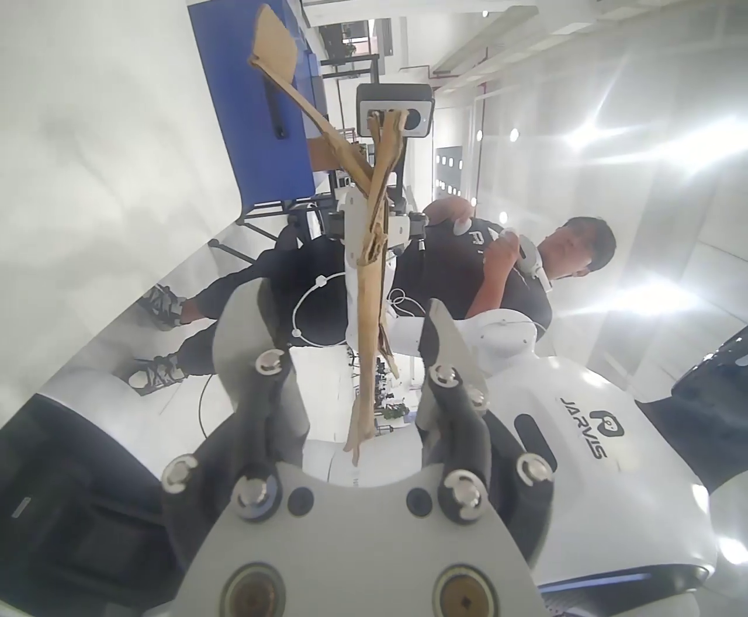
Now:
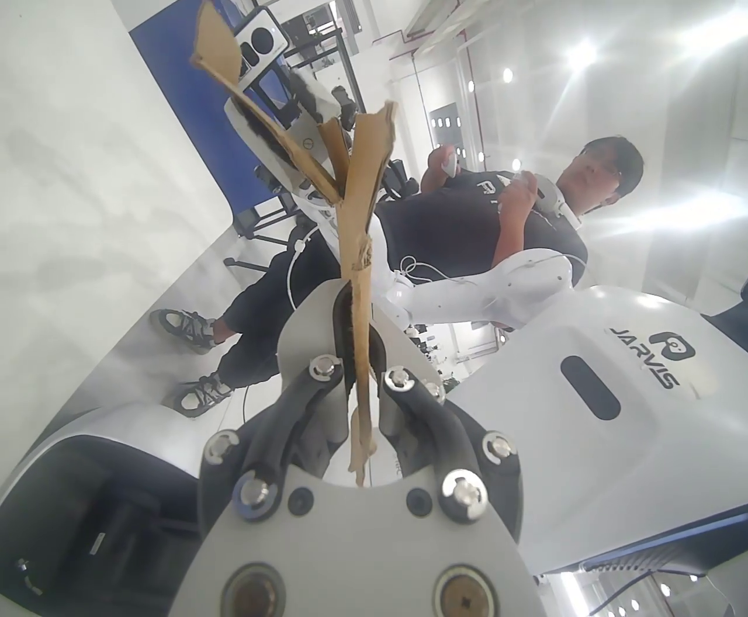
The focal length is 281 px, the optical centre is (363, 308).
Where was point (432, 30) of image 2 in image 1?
[457, 74]
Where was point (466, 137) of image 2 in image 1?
[464, 180]
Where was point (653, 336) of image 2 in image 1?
[593, 412]
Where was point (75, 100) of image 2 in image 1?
[130, 74]
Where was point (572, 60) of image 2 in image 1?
[575, 136]
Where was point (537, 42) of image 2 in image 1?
[548, 112]
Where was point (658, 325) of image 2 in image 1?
[598, 403]
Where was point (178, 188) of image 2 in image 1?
[202, 177]
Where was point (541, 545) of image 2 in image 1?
hidden
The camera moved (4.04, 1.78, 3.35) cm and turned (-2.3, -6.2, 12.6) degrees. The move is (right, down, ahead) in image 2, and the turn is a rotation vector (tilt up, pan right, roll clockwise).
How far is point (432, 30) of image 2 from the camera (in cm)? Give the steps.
In image 1: (457, 74)
Lens distortion: too large to triangulate
Depth by eye ≈ 573.7 cm
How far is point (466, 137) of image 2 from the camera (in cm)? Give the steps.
In image 1: (464, 180)
Lens distortion: small
Without the rotation = (464, 180) rotated by (2.3, 6.2, -12.6) degrees = (468, 137)
Parallax in x = 468 − 466 = 2 px, too small to triangulate
Depth by eye ≈ 647.1 cm
